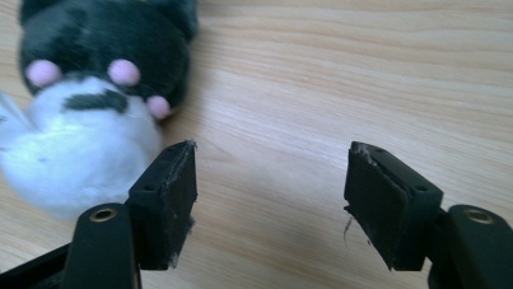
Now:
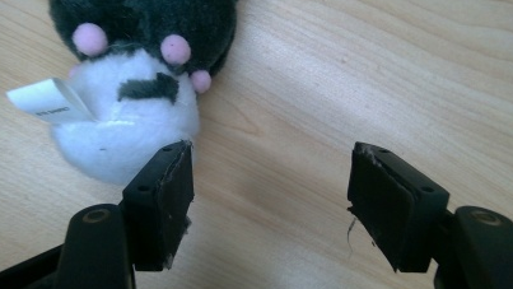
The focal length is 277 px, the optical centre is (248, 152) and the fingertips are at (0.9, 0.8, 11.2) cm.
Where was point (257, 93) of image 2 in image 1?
[223, 122]
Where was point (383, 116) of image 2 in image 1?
[360, 121]
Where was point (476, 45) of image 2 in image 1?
[428, 44]
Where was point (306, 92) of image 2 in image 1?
[273, 113]
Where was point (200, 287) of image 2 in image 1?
out of view
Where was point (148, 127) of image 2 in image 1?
[91, 134]
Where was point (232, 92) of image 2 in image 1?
[198, 125]
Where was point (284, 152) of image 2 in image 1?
[262, 173]
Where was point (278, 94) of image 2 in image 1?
[245, 120]
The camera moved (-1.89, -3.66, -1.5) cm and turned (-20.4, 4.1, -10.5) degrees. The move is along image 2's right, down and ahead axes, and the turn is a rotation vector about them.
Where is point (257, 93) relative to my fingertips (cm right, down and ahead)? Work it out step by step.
In image 1: (223, 122)
Lens distortion: small
With the camera's turn undone = (223, 122) rotated by (20.4, -4.1, 10.5) degrees = (215, 6)
Shift in y = 6 − 93 = -87 px
Pixels from centre = 6 − 152 = -146 px
Depth = (focal length × move down − pixels from centre × move ahead) ÷ shift = (277 × (-3.66) − (-146) × (-1.5)) ÷ (-87) = (-1013.82 − 219) ÷ (-87) = -1232.82 ÷ (-87) = 14.2 cm
Right of the camera = (x − centre x) × depth ÷ focal length = (257 − 248) × 14.2 ÷ 277 = 0.5 cm
Down from the camera = (y − centre y) × depth ÷ focal length = (93 − 152) × 14.2 ÷ 277 = -3.0 cm
Offset = (right, down, depth) − fingertips = (0.5, -3.0, 14.2) − (0.9, 0.8, 11.2) = (-0.4, -3.8, 3.0) cm
Between the fingers? no
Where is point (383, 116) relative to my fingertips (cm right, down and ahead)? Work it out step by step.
In image 1: (360, 121)
Lens distortion: small
With the camera's turn undone = (360, 121) rotated by (20.4, -4.1, 10.5) degrees = (360, 37)
Shift in y = 37 − 116 = -79 px
Pixels from centre = 37 − 152 = -115 px
Depth = (focal length × move down − pixels from centre × move ahead) ÷ shift = (277 × (-3.66) − (-115) × (-1.5)) ÷ (-79) = (-1013.82 − 172.5) ÷ (-79) = -1186.32 ÷ (-79) = 15.0 cm
Right of the camera = (x − centre x) × depth ÷ focal length = (383 − 248) × 15.0 ÷ 277 = 7.3 cm
Down from the camera = (y − centre y) × depth ÷ focal length = (116 − 152) × 15.0 ÷ 277 = -1.9 cm
Offset = (right, down, depth) − fingertips = (7.3, -1.9, 15.0) − (0.9, 0.8, 11.2) = (6.4, -2.7, 3.8) cm
Between the fingers? no
